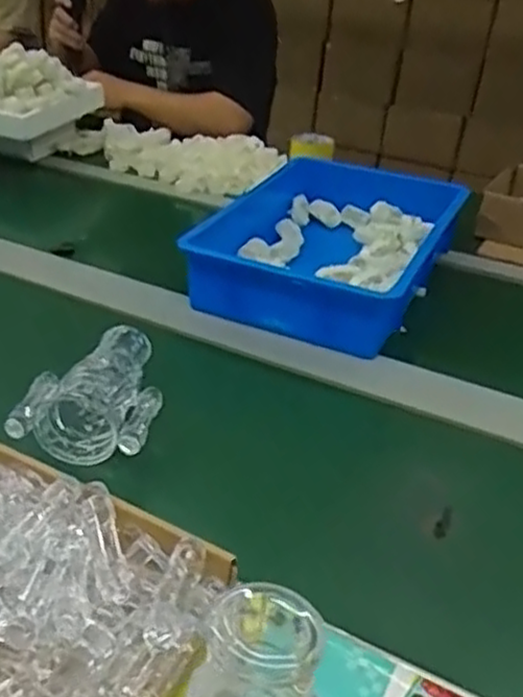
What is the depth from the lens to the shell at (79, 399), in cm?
74.6
